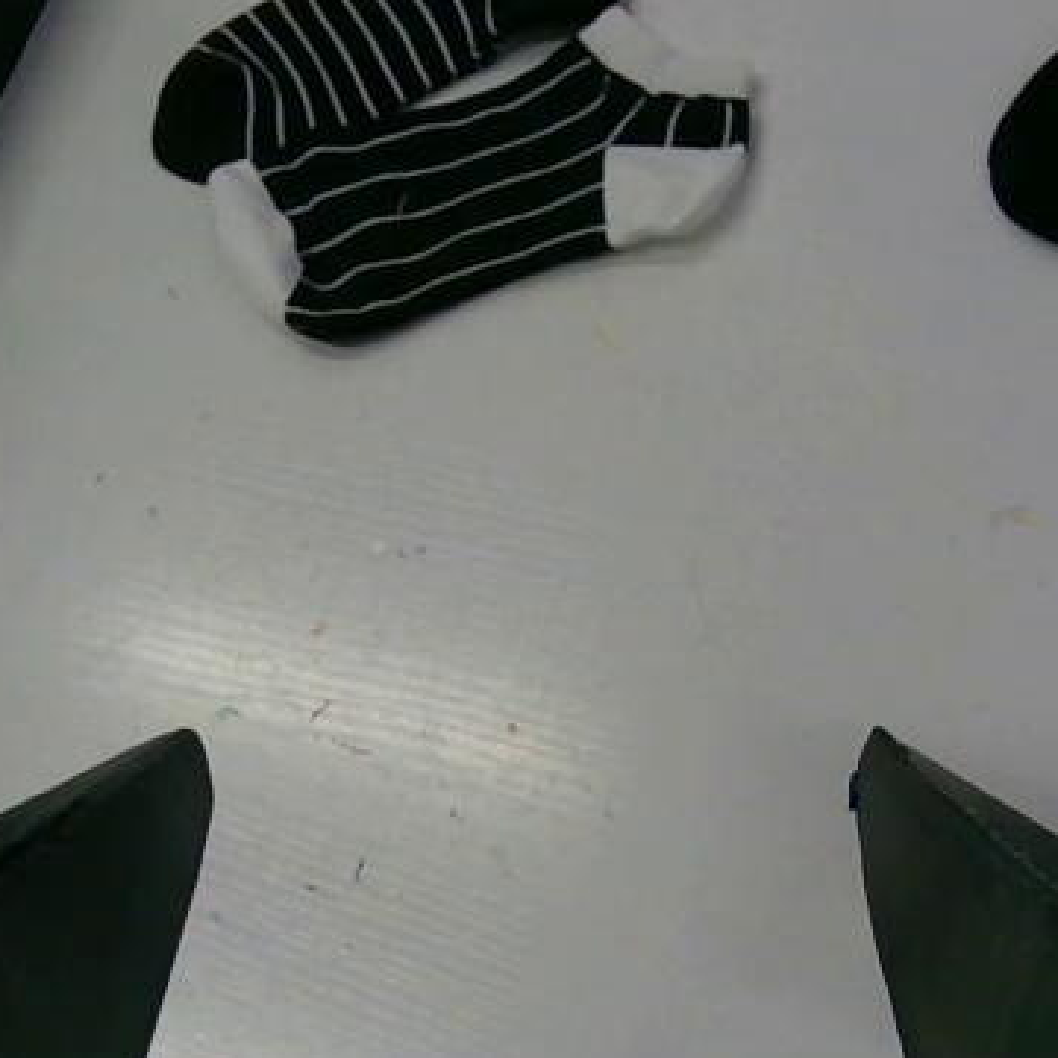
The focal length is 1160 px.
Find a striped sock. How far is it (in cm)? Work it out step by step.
Pixel: (357, 233)
Edges: (247, 283), (746, 82)
Size in the image = √((746 - 247)² + (283 - 82)²) = 538 px
True size ≈ 18.8 cm
Depth = focal length × true size / size in the image = 1160 × 18.8 / 538 = 40.5 cm
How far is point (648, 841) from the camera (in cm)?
33.8
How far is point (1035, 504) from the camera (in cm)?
34.9
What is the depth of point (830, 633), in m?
0.35
